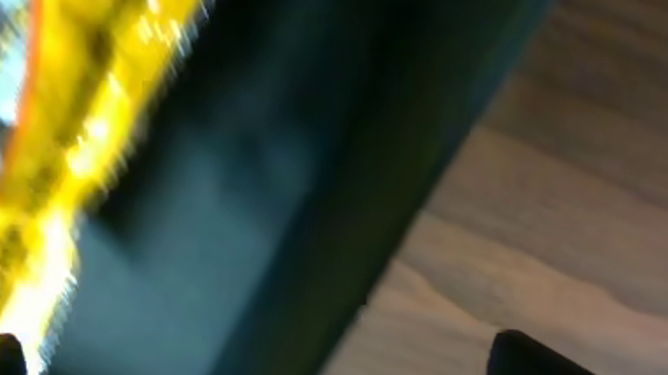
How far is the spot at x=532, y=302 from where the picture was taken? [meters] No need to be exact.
0.16 meters
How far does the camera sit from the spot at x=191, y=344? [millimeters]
152 millimeters
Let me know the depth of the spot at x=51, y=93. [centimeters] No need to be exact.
10 centimeters
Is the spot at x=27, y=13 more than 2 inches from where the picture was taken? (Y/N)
Y
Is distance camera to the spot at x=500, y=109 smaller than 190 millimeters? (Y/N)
Y
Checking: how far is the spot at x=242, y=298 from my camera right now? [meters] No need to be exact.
0.15 meters
